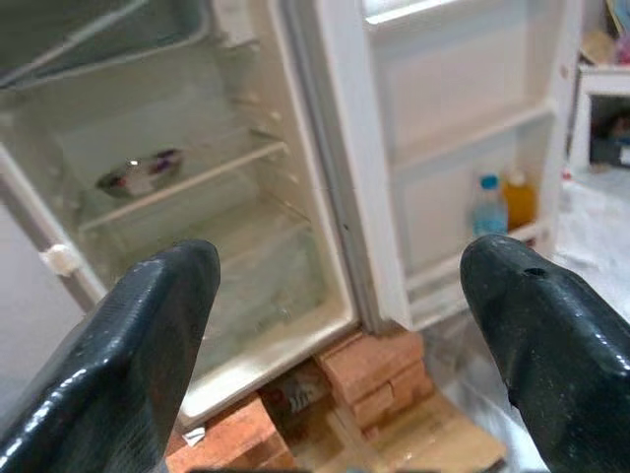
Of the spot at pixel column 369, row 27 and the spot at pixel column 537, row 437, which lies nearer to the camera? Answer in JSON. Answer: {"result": "spot at pixel column 537, row 437"}
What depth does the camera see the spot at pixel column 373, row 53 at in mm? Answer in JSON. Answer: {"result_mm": 564}
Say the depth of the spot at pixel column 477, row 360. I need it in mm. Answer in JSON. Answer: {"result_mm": 1012}
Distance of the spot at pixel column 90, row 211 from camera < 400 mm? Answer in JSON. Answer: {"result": false}
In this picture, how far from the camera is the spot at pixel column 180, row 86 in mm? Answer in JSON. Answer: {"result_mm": 859}
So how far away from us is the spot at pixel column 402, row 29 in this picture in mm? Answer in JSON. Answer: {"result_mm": 549}
